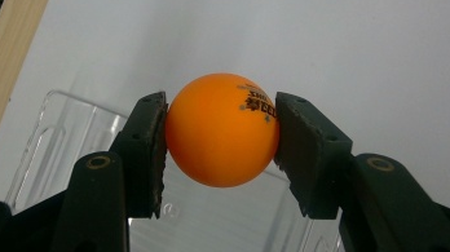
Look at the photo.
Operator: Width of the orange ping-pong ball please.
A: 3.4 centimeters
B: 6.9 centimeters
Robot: A: 3.4 centimeters
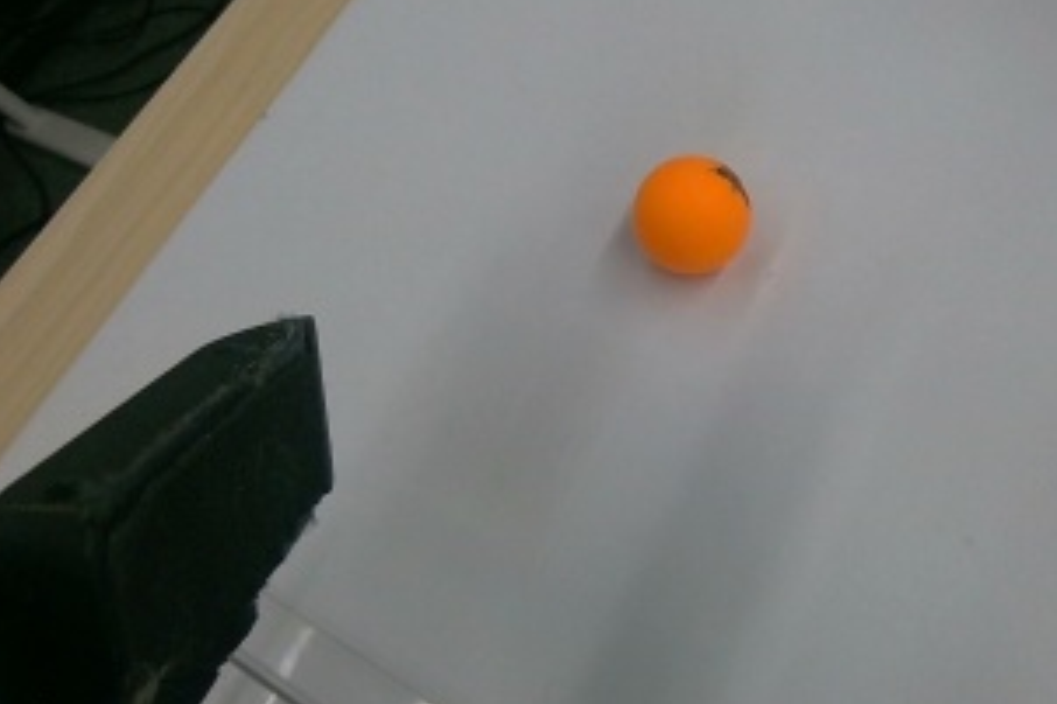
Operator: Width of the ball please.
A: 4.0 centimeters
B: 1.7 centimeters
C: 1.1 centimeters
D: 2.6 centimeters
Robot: A: 4.0 centimeters
